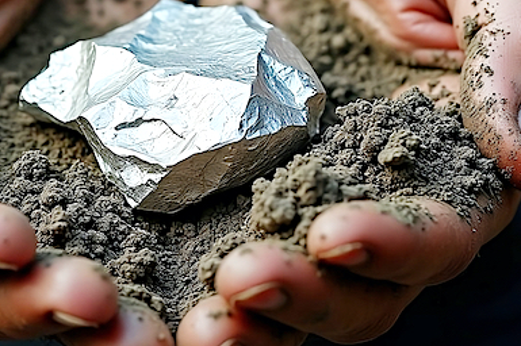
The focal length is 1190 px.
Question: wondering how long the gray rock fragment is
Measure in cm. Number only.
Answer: 6.6

